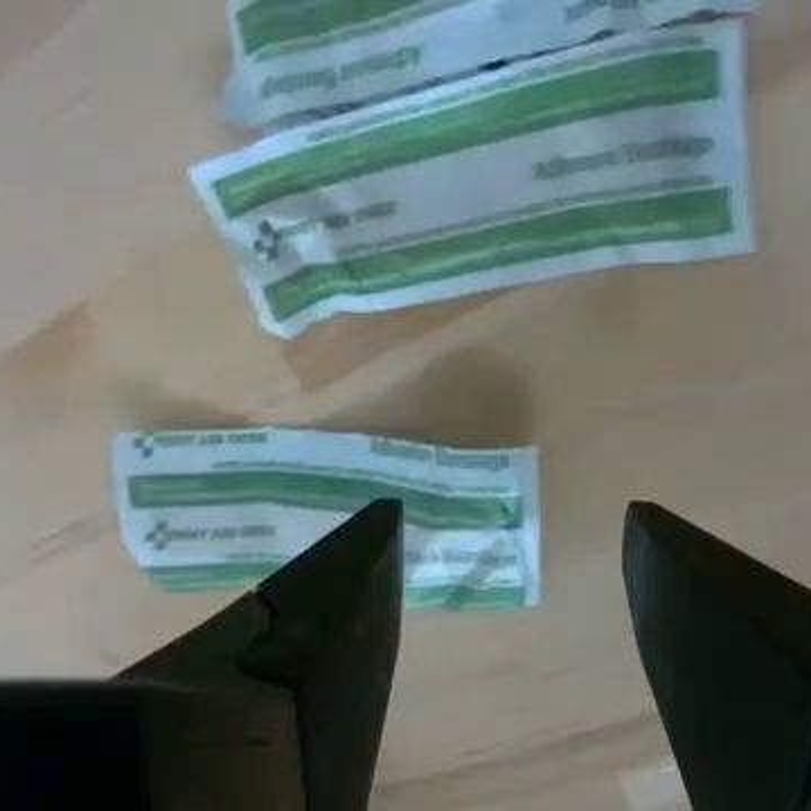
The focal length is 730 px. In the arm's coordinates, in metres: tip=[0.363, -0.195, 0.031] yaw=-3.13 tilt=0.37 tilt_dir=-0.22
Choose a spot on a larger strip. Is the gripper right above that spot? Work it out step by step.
Larger strip: at (483, 165)
Spot straight below the gripper: (572, 480)
Offset right in the image ≈ -0.015 m
Offset up in the image ≈ 0.055 m
Image right, in the arm's axes = (cos(yaw), sin(yaw)) = (cos(-3.13), sin(-3.13)) = (-1.000, -0.012)
Image up, in the arm's axes = (-sin(yaw), cos(yaw)) = (0.012, -1.000)
Move = offset right × image right + offset up × image up = -0.015 × (-1.000, -0.012) + 0.055 × (0.012, -1.000) = (0.016, -0.055) m
Target = tip + move = (0.363, -0.195) + (0.016, -0.055) = (0.379, -0.250) m
Length of the move = √(0.016² + (-0.055)²) = 0.057 m
Lined up (within 0.02 m)? 0.057 ≥ 0.02, so no
